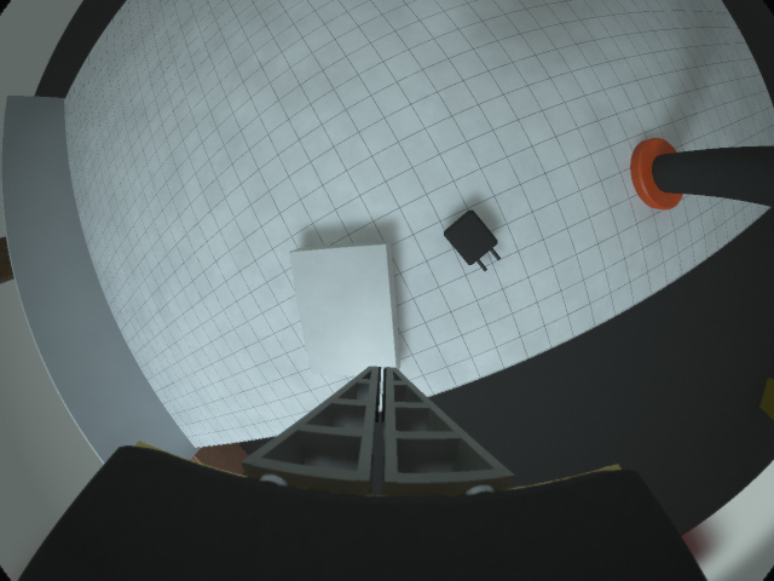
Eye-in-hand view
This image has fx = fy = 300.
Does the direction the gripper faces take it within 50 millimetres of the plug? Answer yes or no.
No
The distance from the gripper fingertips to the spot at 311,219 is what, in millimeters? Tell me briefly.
It measures 275 millimetres.
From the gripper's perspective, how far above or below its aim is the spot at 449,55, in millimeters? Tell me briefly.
Estimate: 242 millimetres up.
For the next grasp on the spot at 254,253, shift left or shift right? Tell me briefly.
The spot at 254,253? left.
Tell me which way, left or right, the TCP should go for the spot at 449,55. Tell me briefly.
I'm going with right.
